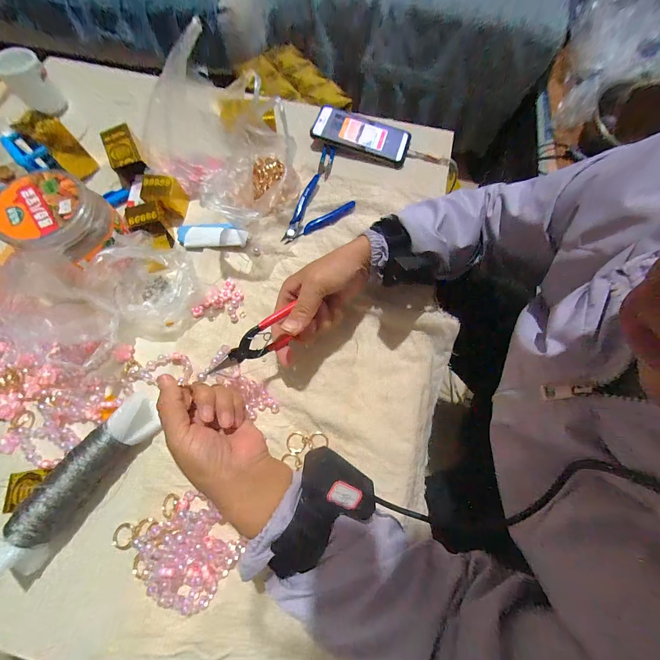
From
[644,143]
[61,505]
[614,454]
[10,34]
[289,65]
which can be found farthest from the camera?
[10,34]

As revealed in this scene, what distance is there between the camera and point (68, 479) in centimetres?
27.2

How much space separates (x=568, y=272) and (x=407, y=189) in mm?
299

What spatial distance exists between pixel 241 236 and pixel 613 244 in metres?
0.384

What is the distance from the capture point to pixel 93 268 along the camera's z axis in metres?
0.310

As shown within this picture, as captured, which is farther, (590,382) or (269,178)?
(269,178)

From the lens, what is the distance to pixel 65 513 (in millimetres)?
274

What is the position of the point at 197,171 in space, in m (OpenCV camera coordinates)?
(-0.208, -0.247, 0.440)

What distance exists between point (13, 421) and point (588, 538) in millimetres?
538

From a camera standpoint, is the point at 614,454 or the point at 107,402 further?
the point at 107,402

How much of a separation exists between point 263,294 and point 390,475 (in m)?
0.269

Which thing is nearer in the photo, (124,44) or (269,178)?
(269,178)

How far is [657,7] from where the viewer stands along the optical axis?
711 mm

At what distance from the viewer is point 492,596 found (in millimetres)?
214

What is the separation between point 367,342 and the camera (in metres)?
0.363

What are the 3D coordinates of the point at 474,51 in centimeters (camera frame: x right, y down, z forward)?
(46.0, -89.0, 90.1)

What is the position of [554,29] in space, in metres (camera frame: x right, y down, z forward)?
(0.658, -0.882, 0.828)

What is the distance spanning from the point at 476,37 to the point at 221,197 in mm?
1067

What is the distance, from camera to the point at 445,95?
102.5cm

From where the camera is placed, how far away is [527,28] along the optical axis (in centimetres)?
85.7

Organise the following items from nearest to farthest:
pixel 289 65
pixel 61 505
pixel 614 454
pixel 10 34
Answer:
pixel 614 454 < pixel 61 505 < pixel 289 65 < pixel 10 34

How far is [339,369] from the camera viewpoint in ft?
1.150

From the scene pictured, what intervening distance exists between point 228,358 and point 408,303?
23.6 centimetres
